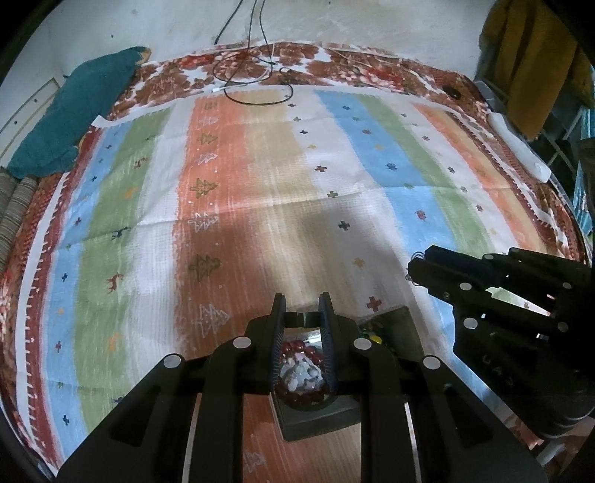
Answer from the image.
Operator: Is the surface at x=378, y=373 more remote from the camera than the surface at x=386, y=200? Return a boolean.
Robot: false
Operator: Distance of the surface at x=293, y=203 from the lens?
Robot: I'd estimate 12.7 inches.
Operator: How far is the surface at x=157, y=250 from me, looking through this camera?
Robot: Depth: 10.1 inches.
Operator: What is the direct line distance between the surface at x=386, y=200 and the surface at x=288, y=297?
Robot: I get 8.4 inches.
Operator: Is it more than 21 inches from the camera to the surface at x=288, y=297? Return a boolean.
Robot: false
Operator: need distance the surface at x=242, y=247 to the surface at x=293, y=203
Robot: It comes to 3.9 inches.
